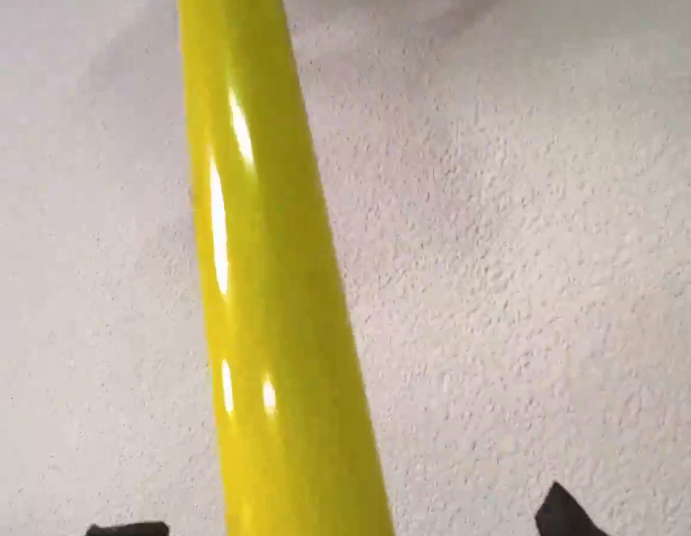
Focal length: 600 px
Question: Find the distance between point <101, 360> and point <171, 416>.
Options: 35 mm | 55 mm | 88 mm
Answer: 88 mm

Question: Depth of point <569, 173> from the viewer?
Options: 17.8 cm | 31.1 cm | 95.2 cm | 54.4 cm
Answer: 31.1 cm

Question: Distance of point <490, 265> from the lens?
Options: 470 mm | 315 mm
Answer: 315 mm

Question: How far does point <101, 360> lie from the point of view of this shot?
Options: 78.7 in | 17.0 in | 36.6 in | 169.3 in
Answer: 17.0 in

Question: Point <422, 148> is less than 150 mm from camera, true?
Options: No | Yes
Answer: No

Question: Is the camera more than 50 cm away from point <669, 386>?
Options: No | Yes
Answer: No

